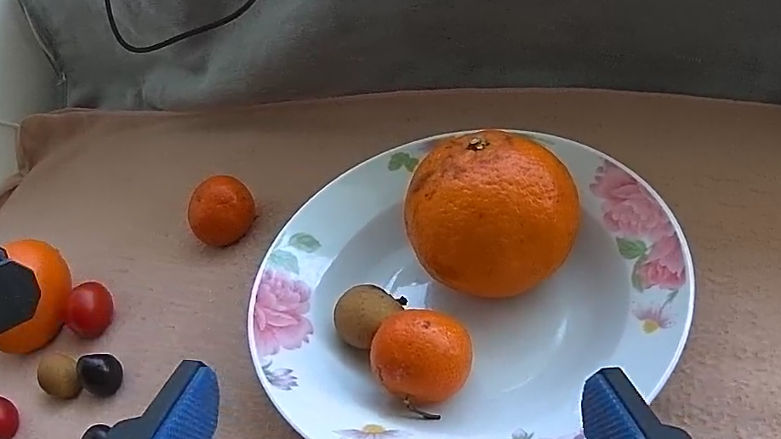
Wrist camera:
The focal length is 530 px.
Please determine how far apart the floral plate at pixel (622,301) and the dark small fruit at pixel (102,374) are.
A) 50 centimeters
B) 104 centimeters
C) 216 centimeters
D) 24 centimeters
=> D)
What width must the gripper clear to close on the mandarin at pixel (489,209)?
A) 2 centimeters
B) 7 centimeters
C) 3 centimeters
D) 4 centimeters
=> B)
